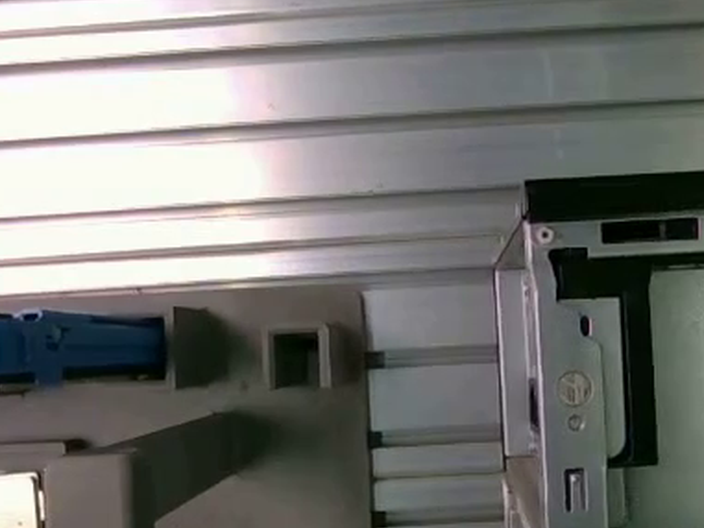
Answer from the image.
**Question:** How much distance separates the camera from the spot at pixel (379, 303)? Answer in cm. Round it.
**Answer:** around 37 cm

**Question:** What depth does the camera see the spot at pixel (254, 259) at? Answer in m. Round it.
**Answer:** around 0.38 m

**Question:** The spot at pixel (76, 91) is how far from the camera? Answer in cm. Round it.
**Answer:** around 40 cm

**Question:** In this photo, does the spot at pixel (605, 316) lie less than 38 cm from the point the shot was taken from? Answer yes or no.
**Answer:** yes

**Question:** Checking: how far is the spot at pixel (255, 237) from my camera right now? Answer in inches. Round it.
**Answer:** around 15 in

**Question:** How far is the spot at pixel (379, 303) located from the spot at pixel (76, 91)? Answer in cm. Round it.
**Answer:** around 19 cm

